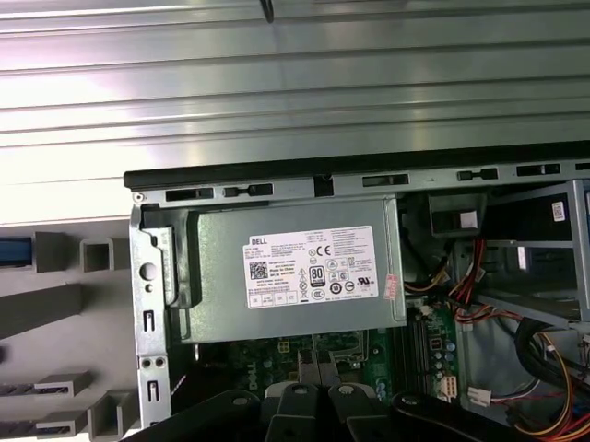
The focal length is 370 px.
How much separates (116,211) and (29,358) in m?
0.168

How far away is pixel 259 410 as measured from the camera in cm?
10.3

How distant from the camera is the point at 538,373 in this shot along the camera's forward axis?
32.2 centimetres

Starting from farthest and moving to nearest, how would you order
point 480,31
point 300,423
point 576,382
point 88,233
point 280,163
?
1. point 480,31
2. point 88,233
3. point 576,382
4. point 280,163
5. point 300,423

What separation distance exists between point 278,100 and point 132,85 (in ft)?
0.503

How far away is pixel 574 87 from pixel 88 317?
56.2 cm

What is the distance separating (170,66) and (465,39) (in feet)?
1.034

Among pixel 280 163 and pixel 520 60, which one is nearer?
pixel 280 163

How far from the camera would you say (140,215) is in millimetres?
202

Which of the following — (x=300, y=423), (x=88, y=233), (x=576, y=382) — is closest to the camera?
(x=300, y=423)

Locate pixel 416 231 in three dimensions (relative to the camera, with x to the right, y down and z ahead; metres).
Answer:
(0.123, 0.006, 0.370)

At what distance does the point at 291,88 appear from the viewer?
0.380 m

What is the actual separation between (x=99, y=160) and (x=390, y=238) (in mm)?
311

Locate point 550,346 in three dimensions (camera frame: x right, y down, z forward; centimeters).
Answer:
(22.4, 10.6, 31.6)

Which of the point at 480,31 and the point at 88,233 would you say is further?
the point at 480,31

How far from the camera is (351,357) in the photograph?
13.69 inches

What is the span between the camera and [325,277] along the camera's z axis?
216 mm

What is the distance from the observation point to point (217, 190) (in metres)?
0.207

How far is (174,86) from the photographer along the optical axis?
1.238 ft

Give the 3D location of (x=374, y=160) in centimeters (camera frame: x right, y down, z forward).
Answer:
(4.6, -3.8, 21.0)

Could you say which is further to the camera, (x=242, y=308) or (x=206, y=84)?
(x=206, y=84)

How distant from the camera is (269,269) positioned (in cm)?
21.5

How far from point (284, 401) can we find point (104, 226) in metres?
0.328
